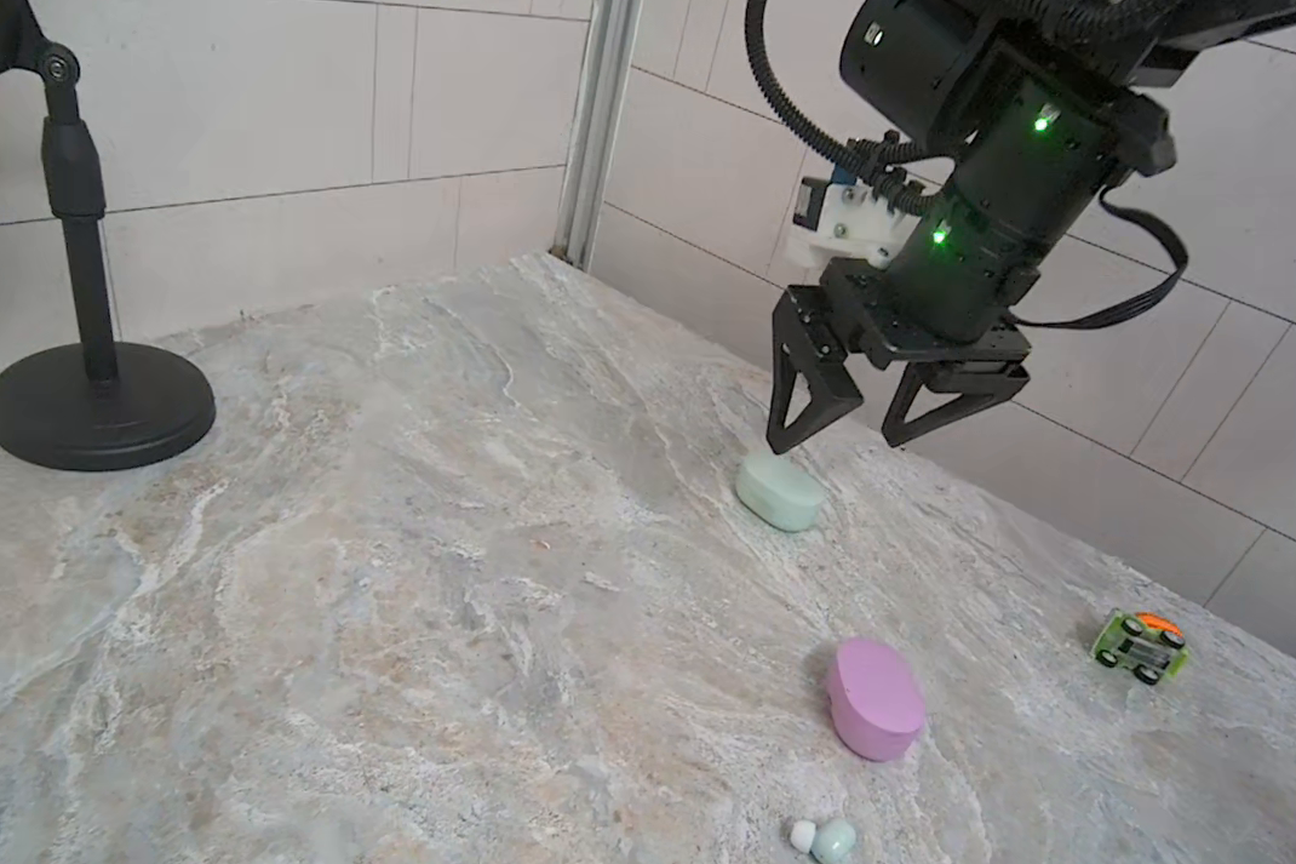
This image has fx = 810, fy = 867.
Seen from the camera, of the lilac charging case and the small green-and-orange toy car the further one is the small green-and-orange toy car.
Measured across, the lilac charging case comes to 5 centimeters.
